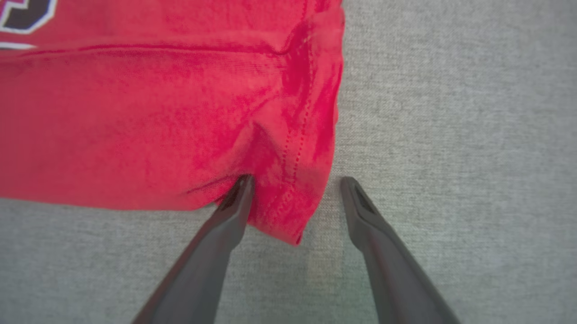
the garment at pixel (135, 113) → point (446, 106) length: 13.6 centimeters.
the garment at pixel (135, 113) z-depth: 9.7 centimeters.
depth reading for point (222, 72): 9.7 centimeters.
